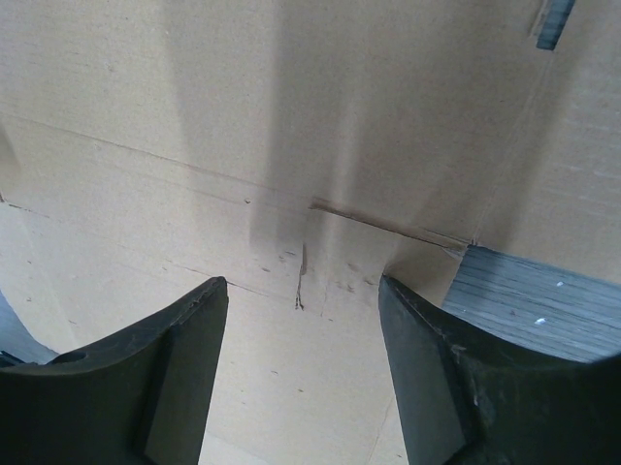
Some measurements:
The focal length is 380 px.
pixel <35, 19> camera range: 14.9 cm
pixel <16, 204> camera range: 23.5 cm
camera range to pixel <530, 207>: 11.4 cm
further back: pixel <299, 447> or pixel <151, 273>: Pixel <299, 447>
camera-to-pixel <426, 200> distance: 12.6 cm
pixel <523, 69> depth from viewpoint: 9.6 cm
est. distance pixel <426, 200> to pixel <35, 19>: 16.6 cm
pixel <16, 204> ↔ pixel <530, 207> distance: 27.6 cm
